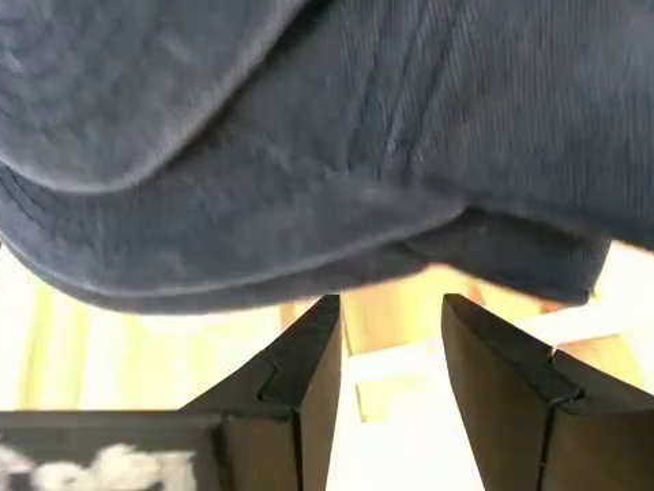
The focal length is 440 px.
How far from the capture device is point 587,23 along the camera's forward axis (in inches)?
2.46

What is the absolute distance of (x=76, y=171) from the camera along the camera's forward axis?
0.105m

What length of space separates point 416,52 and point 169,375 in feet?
1.020

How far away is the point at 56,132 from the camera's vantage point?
101mm

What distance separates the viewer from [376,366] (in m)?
0.261

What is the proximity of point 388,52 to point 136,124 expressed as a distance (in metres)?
0.052

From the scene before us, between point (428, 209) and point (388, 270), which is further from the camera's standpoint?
point (388, 270)

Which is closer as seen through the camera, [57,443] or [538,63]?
[57,443]

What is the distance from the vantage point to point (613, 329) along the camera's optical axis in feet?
0.705

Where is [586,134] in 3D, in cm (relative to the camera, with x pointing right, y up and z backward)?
(4.1, 1.8, -6.7)

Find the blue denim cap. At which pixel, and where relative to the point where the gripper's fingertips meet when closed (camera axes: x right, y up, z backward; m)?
[333,137], offset (-0.017, 0.038, 0.025)

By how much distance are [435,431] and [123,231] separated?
19.1 centimetres

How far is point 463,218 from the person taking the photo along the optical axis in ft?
0.293

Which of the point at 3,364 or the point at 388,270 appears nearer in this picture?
the point at 388,270

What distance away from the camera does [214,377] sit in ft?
1.012

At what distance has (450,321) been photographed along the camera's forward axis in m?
0.100

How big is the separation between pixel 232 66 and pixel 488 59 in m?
0.042

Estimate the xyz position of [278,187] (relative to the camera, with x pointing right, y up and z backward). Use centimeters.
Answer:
(-1.0, 1.2, -9.4)
